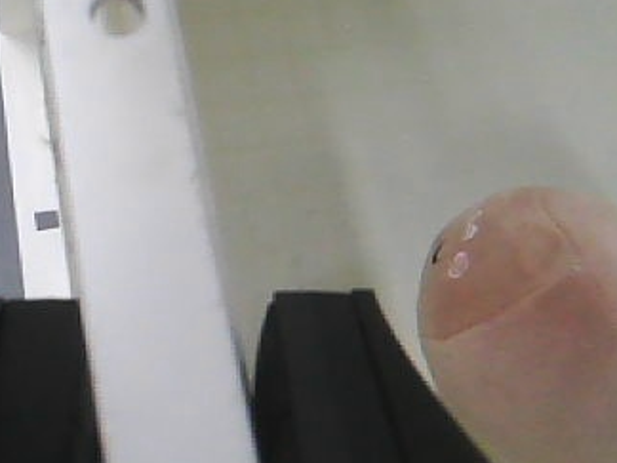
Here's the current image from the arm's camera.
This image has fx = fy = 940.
Where along the depth axis is the pink fruit located at (560, 340), counting from the camera? Give it in centimeters. Round it. Answer in JSON. Answer: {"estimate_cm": 26}
Please compute the straight-line distance between the point at (438, 23) and the pink fruit located at (560, 340). Give it in centimeters. Round it. Answer in JSON. Answer: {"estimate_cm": 16}
I need to know which is nearer the camera, the point at (189, 153) or the point at (438, 23). Answer in JSON. Answer: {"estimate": "point at (189, 153)"}
Find which of the point at (172, 199) and the point at (25, 124) lies farther from the camera. Answer in JSON. Answer: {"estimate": "point at (25, 124)"}
I want to know how far the point at (591, 355) is from the camera. Give it in centimeters. Round it. Answer in JSON. Answer: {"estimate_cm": 26}
